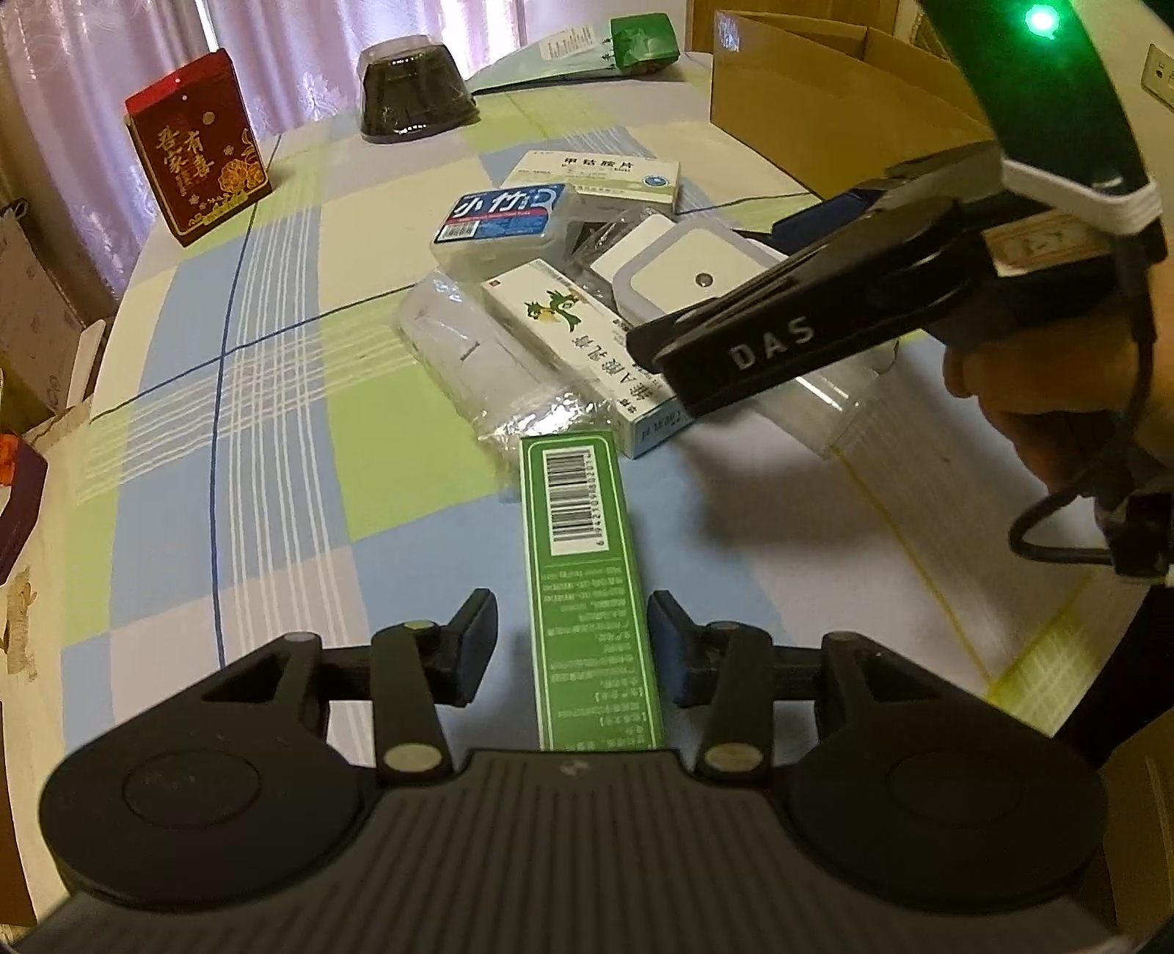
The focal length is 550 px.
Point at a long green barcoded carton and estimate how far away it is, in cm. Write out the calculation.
Location: (588, 572)
Endpoints: (529, 598), (640, 588)
Span in the image = sqrt((640 - 529)^2 + (598 - 588)^2) = 111 px
Physical span: about 2.9 cm
Distance from the camera = focal length * physical span / span in the image = 550 * 2.9 / 111 = 14.4 cm
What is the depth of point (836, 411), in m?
0.226
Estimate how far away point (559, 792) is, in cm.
5.5
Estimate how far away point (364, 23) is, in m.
0.983
